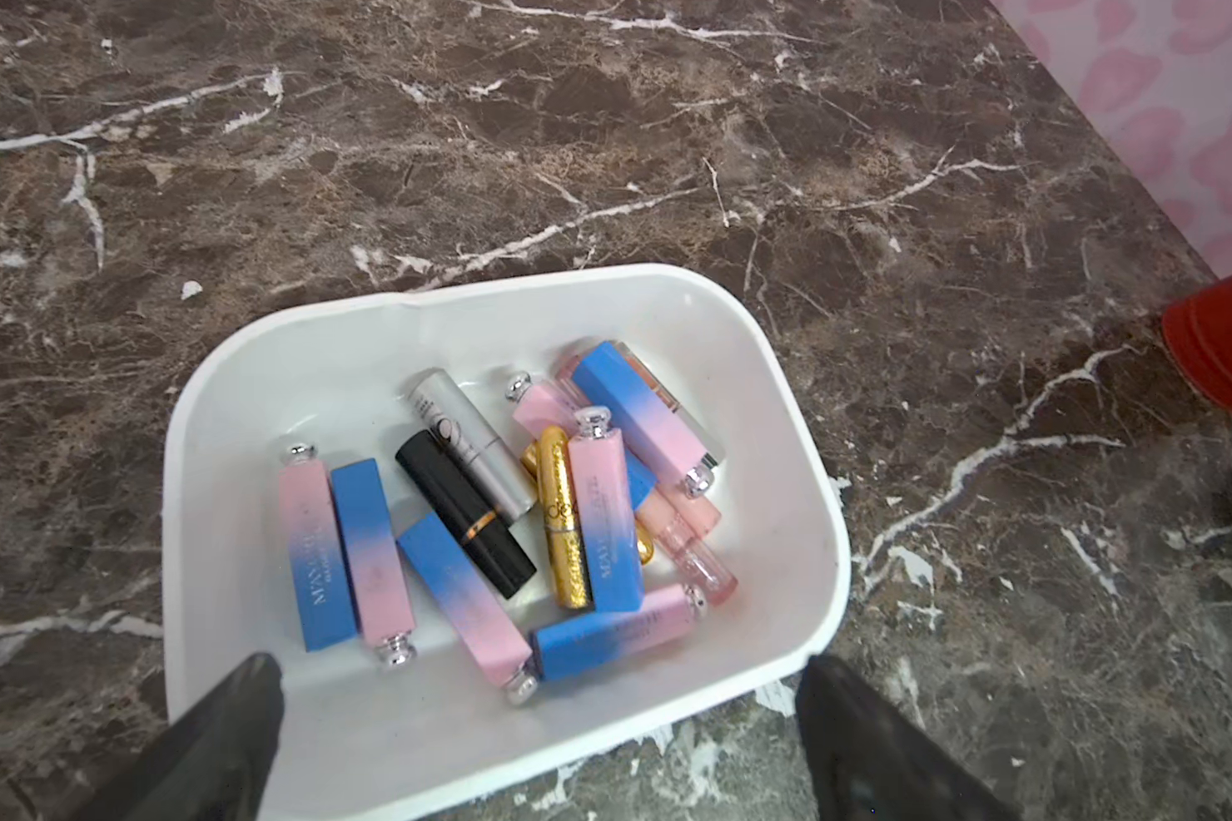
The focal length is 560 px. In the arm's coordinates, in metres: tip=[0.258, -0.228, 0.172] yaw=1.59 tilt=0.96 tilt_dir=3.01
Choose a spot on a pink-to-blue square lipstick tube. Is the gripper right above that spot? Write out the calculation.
Pink-to-blue square lipstick tube: pixel (305, 487)
Spot straight below the gripper: (459, 676)
Error right in the picture ≈ -0.070 m
Error up in the picture ≈ 0.066 m
Picture right, in the arm's axes = (cos(yaw), sin(yaw)) = (cos(1.59), sin(1.59)) = (-0.019, 1.000)
Picture up, in the arm's axes = (-sin(yaw), cos(yaw)) = (-1.000, -0.019)
Move = error right * picture right + error up * picture up = -0.070 * (-0.019, 1.000) + 0.066 * (-1.000, -0.019) = (-0.065, -0.071) m
New position = tip + move = (0.258, -0.228) + (-0.065, -0.071) = (0.193, -0.299) m
Length of the move = sqrt((-0.065)^2 + (-0.071)^2) = 0.096 m
Lined up (within 0.02 m)? 0.096 >= 0.02, so no
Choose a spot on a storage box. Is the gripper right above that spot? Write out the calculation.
Storage box: pixel (411, 739)
Spot straight below the gripper: (459, 676)
Error right in the picture ≈ -0.017 m
Error up in the picture ≈ -0.021 m
Picture right, in the arm's axes = (cos(yaw), sin(yaw)) = (cos(1.59), sin(1.59)) = (-0.019, 1.000)
Picture up, in the arm's axes = (-sin(yaw), cos(yaw)) = (-1.000, -0.019)
Move = error right * picture right + error up * picture up = -0.017 * (-0.019, 1.000) + (-0.021) * (-1.000, -0.019) = (0.021, -0.017) m
New position = tip + move = (0.258, -0.228) + (0.021, -0.017) = (0.279, -0.245) m
Length of the move = sqrt(0.021^2 + (-0.017)^2) = 0.027 m
Lined up (within 0.02 m)? 0.027 >= 0.02, so no
